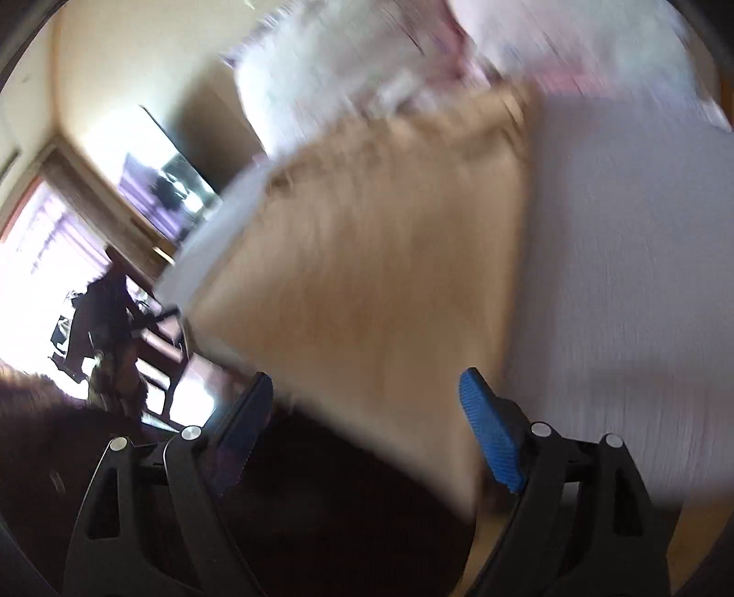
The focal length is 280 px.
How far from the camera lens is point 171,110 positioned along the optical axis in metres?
0.663

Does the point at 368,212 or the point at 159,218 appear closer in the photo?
the point at 368,212

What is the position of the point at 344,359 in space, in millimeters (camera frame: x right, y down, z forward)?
(-14, 38, 175)

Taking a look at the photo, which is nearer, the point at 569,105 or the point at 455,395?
the point at 455,395

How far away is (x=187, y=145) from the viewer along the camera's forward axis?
785mm

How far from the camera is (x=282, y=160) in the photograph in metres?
0.565

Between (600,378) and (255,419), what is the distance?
0.156 m

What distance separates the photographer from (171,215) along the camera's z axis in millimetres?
2795

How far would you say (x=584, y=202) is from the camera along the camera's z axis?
157mm

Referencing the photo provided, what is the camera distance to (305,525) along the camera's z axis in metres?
0.157

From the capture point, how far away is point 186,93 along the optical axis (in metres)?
0.632

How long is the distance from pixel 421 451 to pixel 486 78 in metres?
0.482

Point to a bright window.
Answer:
(55, 257)

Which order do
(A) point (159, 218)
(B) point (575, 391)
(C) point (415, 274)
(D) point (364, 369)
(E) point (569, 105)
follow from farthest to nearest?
(A) point (159, 218)
(E) point (569, 105)
(C) point (415, 274)
(D) point (364, 369)
(B) point (575, 391)

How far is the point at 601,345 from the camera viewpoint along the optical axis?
0.107 m

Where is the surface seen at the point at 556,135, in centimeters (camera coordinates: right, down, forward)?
(20.1, -17.4, 21.0)

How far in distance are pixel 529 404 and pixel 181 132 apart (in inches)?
46.80

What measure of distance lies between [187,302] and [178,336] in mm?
493
